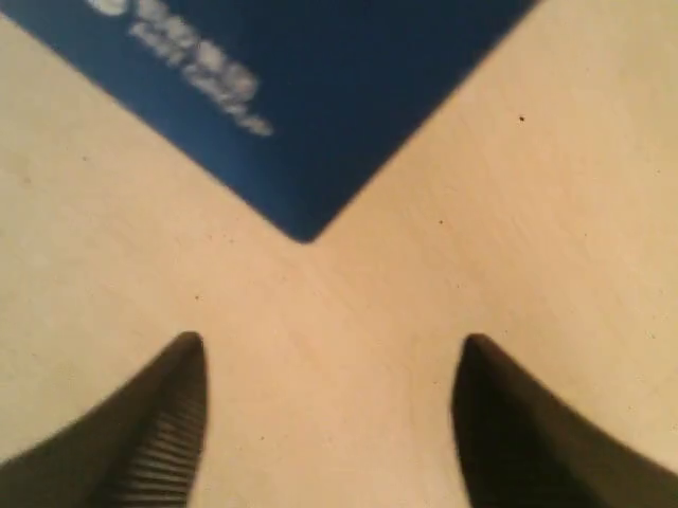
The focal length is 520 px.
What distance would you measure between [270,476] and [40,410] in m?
0.082

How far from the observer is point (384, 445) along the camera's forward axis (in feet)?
0.632

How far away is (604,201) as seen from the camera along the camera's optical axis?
0.590 feet

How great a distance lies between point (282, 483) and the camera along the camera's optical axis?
0.630ft

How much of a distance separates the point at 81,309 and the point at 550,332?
0.161m

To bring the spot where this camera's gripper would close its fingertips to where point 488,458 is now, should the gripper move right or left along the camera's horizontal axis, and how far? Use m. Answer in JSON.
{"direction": "right", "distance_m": 0.021}

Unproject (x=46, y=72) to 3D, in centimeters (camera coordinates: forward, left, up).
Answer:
(15.7, 8.7, 4.8)

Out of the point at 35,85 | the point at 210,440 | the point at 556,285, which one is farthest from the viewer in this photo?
the point at 556,285

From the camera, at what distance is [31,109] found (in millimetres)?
159

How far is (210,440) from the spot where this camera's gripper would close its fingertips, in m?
0.046

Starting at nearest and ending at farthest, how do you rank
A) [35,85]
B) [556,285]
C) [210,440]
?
[210,440] < [35,85] < [556,285]

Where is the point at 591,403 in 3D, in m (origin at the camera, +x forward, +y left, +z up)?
(0.196, -0.095, -0.064)

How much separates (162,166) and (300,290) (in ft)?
0.197

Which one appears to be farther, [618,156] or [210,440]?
[618,156]

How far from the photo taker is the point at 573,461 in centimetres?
6.9

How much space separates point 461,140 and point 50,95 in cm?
12.8

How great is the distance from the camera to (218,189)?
0.168m

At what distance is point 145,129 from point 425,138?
88mm

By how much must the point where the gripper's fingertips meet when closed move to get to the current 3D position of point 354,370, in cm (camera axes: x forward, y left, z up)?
(6.5, -0.7, -1.8)

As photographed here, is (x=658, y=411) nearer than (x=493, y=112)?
No

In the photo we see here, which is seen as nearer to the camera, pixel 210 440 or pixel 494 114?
pixel 210 440

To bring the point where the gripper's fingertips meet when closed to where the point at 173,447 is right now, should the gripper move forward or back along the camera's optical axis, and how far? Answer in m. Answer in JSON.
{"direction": "back", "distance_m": 0.040}

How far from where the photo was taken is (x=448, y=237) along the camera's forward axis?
17.8 cm

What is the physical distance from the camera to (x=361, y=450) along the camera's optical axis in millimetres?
192

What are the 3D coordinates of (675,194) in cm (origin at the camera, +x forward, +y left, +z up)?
(18.2, -11.6, 1.3)

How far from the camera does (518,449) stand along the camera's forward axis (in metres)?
0.075
